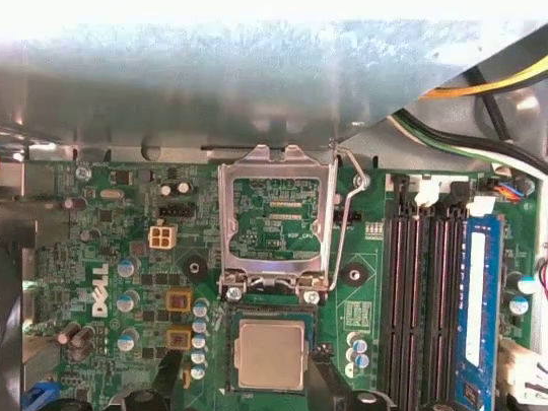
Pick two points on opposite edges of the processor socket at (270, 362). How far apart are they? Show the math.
True span ~ 3.3 cm
Edge pixels: (270, 389), (272, 320)
Span in pixels = sqrt((272 - 270)**2 + (389 - 320)**2) = 69 px
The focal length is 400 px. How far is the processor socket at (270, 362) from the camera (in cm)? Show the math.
Distance from the camera = focal length * true span / span in pixels = 400 * 3.3 / 69 = 19.1 cm
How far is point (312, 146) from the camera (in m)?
0.17
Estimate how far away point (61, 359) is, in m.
0.20
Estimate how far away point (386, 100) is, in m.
0.09
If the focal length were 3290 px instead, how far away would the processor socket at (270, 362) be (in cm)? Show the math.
Distance from the camera = focal length * true span / span in pixels = 3290 * 3.3 / 69 = 157.3 cm
